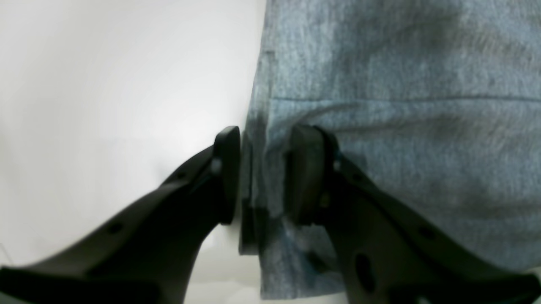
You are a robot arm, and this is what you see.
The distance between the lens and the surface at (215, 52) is 0.127m.
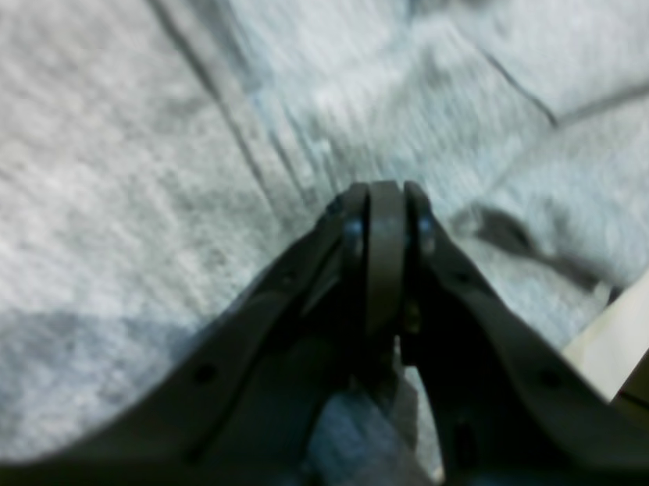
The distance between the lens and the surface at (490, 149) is 0.124m.
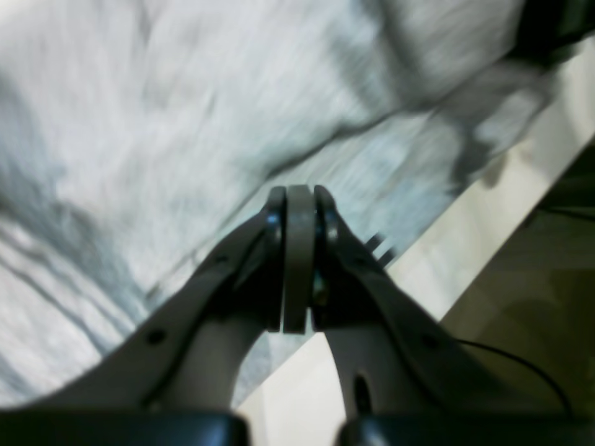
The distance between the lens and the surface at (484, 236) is 0.237m.
